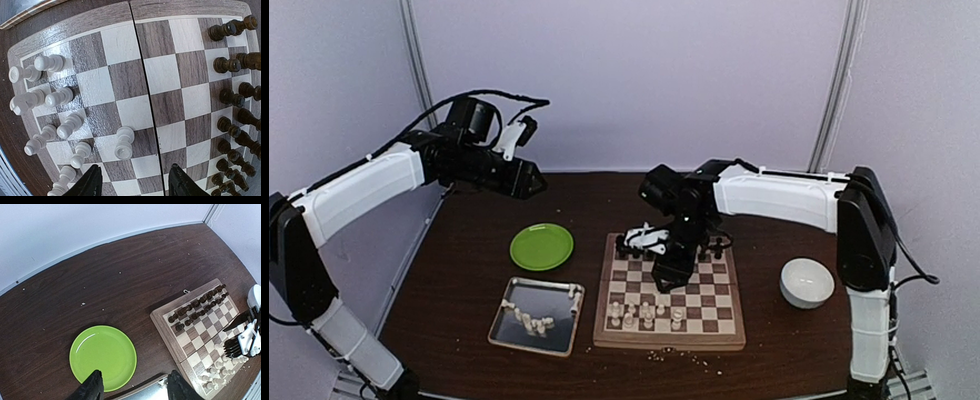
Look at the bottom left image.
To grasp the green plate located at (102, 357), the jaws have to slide left.
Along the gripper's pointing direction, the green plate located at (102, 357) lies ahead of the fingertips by 0.155 m.
